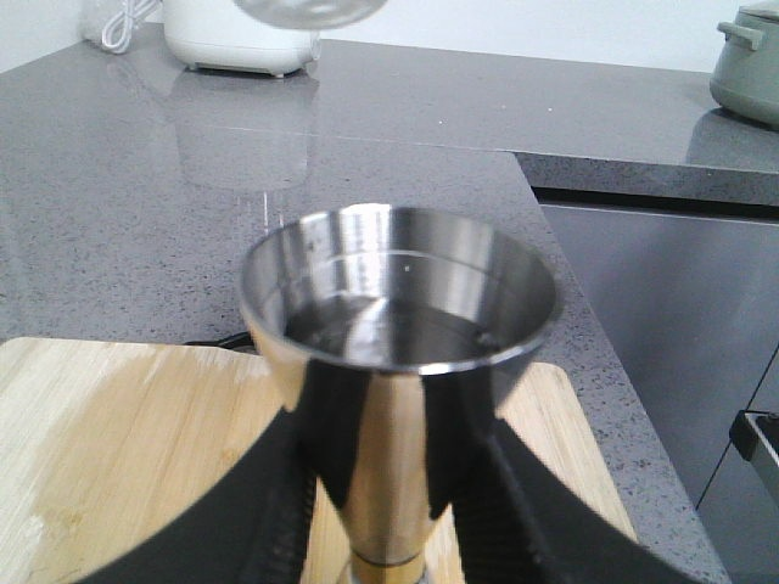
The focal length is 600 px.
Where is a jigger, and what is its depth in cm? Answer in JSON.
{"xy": [398, 319], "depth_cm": 11.4}
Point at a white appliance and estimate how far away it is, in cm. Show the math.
Location: (209, 33)
Edges: (164, 30), (318, 44)
Span in pixels = sqrt((318 - 164)^2 + (44 - 30)^2) = 155 px
Real span: about 21.0 cm
Depth = focal length * real span / span in pixels = 600 * 21.0 / 155 = 81.3 cm
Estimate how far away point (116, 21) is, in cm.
90.5
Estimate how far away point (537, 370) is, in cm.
30.6
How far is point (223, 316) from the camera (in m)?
0.354
